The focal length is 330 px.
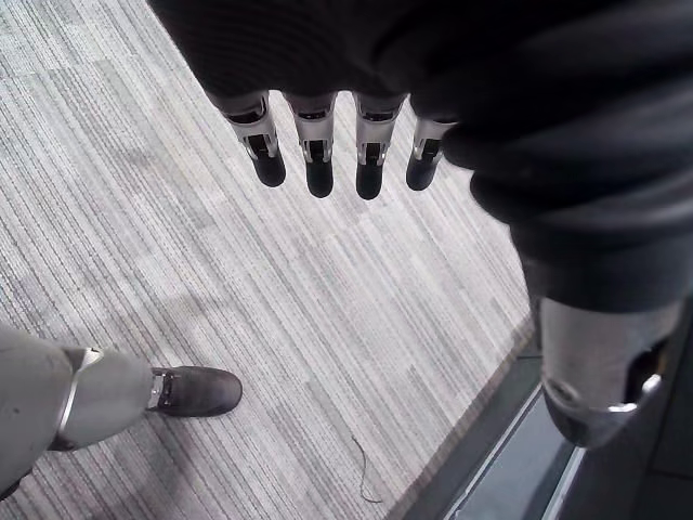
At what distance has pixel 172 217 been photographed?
0.528m

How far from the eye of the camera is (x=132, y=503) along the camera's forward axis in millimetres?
423

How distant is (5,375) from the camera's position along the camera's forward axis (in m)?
0.155

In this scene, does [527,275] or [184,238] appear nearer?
[527,275]

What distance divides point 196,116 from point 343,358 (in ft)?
1.658

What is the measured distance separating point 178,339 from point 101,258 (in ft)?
0.518

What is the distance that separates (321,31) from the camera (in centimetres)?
6.6

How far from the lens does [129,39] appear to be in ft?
1.885

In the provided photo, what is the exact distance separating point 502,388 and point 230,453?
0.537 m

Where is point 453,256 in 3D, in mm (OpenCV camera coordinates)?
(226, -31, 772)

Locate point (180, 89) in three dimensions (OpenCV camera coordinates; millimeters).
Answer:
(-316, -321, 591)

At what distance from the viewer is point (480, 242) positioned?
2.715ft

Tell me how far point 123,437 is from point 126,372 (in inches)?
9.78

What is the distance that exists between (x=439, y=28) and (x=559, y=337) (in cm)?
7.0

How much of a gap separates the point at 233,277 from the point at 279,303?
3.44 inches

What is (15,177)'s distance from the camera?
456mm

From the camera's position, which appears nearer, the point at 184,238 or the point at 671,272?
the point at 671,272

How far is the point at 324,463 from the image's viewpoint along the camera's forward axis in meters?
0.526

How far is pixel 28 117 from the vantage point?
48.1 cm

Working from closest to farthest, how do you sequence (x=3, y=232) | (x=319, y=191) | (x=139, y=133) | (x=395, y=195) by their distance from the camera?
(x=319, y=191)
(x=3, y=232)
(x=139, y=133)
(x=395, y=195)

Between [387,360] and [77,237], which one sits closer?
[77,237]

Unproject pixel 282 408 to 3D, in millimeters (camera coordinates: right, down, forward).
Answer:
(-118, 221, 522)

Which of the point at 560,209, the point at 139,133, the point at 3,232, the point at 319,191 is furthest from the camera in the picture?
the point at 139,133
